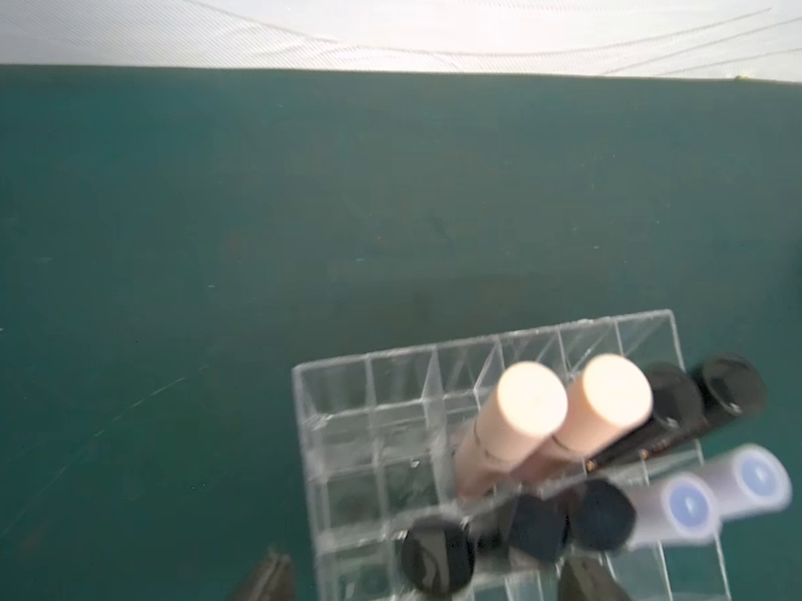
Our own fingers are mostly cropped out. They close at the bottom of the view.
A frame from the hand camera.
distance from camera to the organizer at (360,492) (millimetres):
200
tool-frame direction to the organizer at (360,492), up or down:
down
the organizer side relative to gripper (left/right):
left
